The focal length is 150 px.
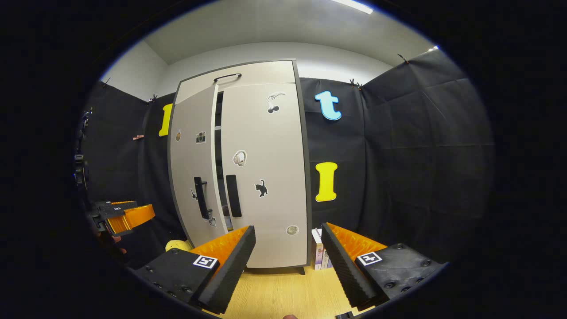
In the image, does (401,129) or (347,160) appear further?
(347,160)

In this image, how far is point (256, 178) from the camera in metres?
0.430

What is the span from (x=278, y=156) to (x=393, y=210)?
2.950 feet

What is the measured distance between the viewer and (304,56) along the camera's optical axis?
1044 millimetres

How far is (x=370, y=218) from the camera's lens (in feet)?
3.090

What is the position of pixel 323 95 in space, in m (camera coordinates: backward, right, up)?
(-1.002, 0.318, 0.614)

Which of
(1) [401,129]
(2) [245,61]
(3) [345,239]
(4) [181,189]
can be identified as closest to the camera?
(3) [345,239]

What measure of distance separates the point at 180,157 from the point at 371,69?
1.941 m

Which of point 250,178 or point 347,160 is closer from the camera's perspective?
point 250,178

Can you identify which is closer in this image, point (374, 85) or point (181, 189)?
point (181, 189)

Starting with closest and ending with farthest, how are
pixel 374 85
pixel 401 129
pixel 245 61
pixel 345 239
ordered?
pixel 345 239 → pixel 401 129 → pixel 374 85 → pixel 245 61

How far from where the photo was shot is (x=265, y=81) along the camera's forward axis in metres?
0.443

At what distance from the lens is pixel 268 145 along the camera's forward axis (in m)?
0.432

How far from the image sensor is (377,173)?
0.929m

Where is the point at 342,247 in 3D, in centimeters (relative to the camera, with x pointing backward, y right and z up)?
(-8.9, 4.7, -7.7)

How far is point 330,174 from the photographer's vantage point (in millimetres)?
1020

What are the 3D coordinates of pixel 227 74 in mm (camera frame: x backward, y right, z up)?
(-440, -233, 408)

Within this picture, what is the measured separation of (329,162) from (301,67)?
1026 mm

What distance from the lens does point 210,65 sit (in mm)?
1007

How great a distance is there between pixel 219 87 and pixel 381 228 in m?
1.380

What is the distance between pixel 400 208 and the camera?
0.643 metres

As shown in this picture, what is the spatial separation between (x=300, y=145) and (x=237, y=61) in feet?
4.434

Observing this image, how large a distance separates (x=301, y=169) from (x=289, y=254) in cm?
37.9
